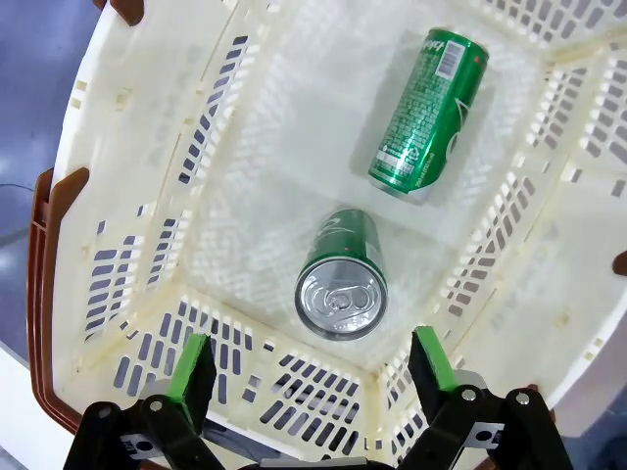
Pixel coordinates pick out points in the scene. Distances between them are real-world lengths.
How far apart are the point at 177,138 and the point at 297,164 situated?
11.6 cm

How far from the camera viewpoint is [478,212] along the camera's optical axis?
29.0 centimetres

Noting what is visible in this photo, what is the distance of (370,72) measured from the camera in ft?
0.885

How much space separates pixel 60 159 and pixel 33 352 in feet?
0.360

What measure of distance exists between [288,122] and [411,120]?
10.7 cm

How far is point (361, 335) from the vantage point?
0.638ft

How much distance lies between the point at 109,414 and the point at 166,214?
189 millimetres

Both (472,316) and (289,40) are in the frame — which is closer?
(472,316)

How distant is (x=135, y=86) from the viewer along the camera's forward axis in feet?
0.455

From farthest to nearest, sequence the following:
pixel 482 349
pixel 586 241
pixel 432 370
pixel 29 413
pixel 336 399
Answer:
pixel 29 413, pixel 336 399, pixel 482 349, pixel 586 241, pixel 432 370

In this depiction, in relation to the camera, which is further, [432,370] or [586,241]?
[586,241]

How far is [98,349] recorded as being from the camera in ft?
0.707

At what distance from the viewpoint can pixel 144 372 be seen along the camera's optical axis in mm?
228

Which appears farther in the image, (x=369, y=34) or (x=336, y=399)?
(x=336, y=399)

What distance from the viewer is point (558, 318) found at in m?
0.144

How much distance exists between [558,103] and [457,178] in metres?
0.111

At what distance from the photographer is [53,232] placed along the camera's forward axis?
4.95 inches

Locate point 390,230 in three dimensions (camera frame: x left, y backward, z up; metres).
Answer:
(-0.069, -0.306, 0.009)

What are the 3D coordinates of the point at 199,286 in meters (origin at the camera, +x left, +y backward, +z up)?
(0.114, -0.346, -0.046)

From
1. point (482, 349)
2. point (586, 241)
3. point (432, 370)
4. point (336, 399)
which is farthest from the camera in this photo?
point (336, 399)

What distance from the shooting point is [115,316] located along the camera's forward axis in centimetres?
23.4

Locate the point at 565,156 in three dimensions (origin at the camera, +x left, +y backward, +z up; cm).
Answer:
(-16.8, -18.8, 5.6)

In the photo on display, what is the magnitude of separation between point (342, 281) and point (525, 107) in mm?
231
